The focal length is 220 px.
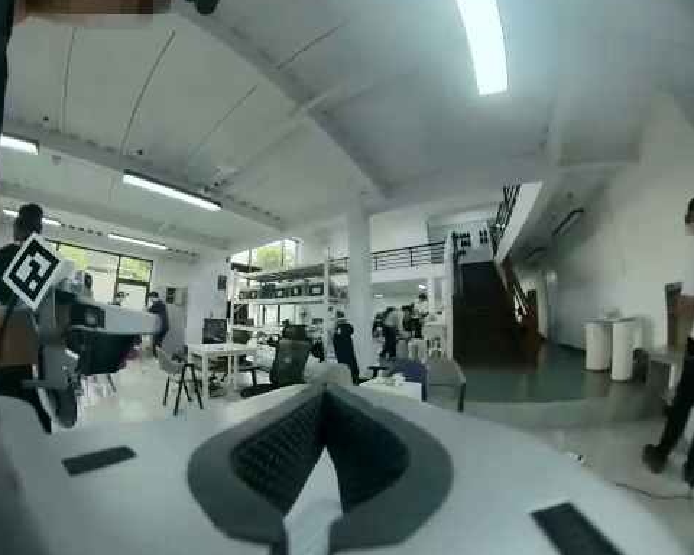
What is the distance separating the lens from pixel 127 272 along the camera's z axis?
3879mm

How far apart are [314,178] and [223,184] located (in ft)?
3.989

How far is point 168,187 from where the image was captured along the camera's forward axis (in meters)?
1.759

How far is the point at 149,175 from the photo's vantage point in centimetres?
181.9

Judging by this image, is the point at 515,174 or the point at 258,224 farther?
the point at 258,224

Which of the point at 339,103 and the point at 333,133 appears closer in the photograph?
the point at 339,103

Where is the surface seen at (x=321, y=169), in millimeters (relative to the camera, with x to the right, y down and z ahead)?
(-280, -1259, 2372)

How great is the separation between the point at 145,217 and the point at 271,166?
9.459 feet

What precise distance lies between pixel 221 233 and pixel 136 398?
3354 mm

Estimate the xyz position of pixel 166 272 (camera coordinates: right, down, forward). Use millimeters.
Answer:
(-4467, -127, 4395)

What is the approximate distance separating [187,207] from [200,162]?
1267mm

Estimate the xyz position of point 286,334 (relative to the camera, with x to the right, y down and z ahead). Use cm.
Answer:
(-68.3, 66.0, 239.0)

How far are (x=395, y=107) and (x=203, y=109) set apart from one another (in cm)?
162.2

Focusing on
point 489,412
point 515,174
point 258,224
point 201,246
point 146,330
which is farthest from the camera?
point 201,246

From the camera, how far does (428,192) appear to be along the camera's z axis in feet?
8.168

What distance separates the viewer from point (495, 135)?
1723mm

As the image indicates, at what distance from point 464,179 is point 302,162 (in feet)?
6.106

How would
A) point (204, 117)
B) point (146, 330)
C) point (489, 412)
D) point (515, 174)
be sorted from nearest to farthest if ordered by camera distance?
point (146, 330), point (204, 117), point (489, 412), point (515, 174)

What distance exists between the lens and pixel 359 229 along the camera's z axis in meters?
2.868

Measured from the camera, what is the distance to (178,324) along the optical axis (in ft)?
14.654

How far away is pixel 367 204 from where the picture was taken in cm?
284.3

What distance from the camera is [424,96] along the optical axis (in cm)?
140.8

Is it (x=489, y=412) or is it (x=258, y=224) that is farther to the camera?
(x=258, y=224)
